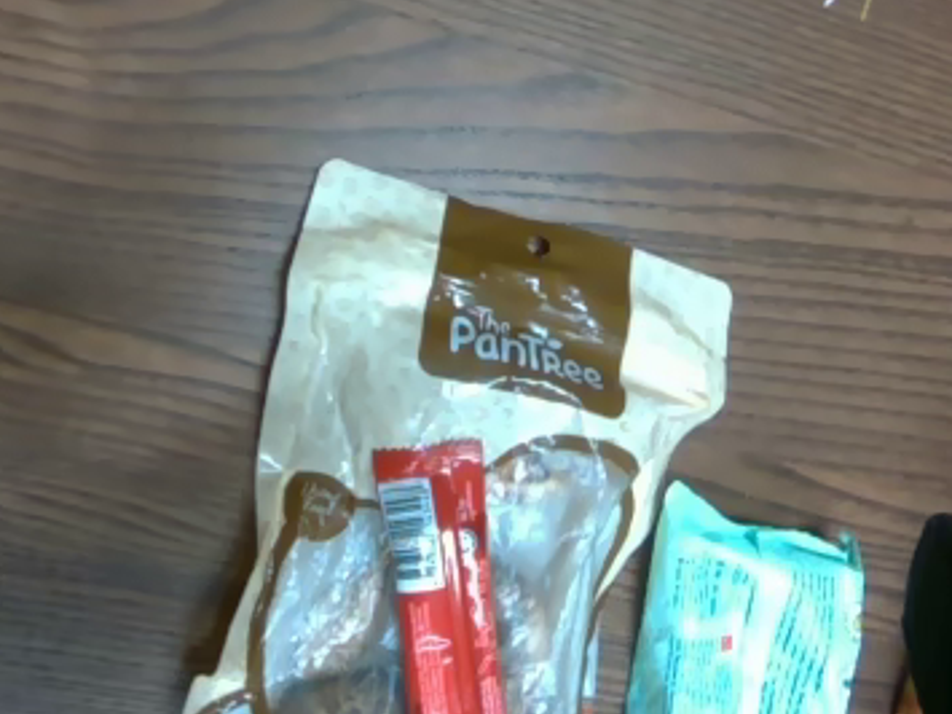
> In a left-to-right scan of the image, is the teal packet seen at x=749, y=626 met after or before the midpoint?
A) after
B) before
A) after
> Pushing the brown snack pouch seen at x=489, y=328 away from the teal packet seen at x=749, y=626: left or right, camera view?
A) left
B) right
A) left
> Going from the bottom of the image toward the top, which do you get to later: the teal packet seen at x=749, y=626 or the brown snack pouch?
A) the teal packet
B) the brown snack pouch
B) the brown snack pouch
